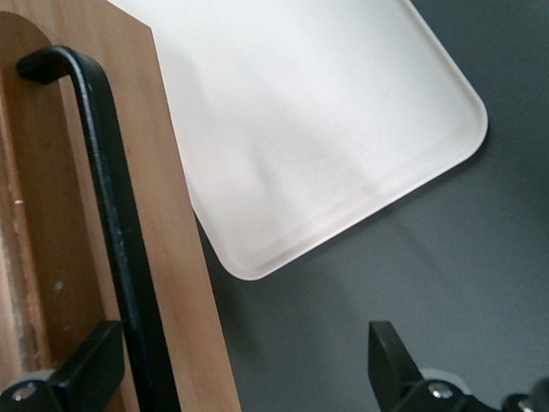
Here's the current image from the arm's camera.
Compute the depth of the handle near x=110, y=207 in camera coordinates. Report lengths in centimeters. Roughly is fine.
15 centimeters.
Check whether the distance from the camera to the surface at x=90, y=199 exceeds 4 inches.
Yes.
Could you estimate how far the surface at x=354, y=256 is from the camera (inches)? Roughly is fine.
15 inches.
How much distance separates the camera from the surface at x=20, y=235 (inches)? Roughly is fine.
5 inches.
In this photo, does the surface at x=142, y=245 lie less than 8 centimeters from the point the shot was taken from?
No.
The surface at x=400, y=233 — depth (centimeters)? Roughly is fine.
36 centimeters.
